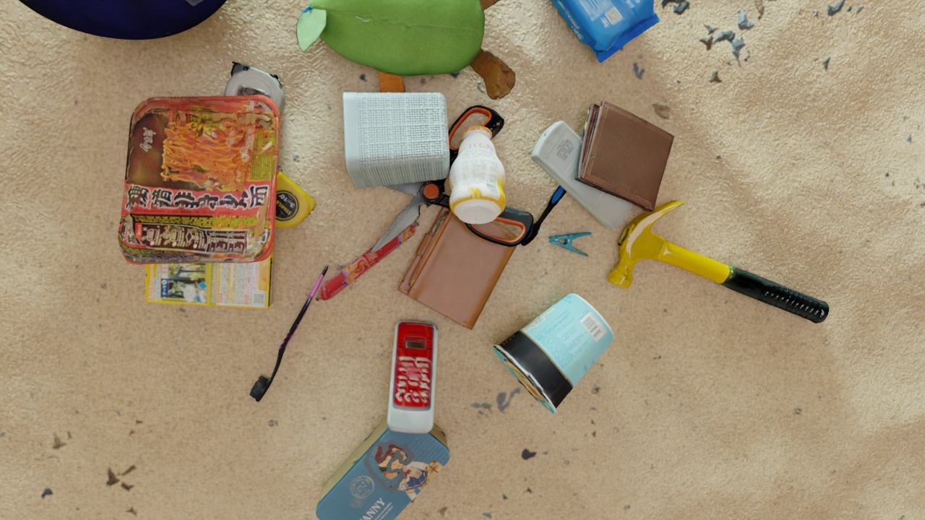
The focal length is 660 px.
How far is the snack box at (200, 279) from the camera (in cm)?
77.9
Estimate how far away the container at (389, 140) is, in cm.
74.2
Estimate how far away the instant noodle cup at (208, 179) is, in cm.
72.1
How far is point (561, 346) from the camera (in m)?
0.761
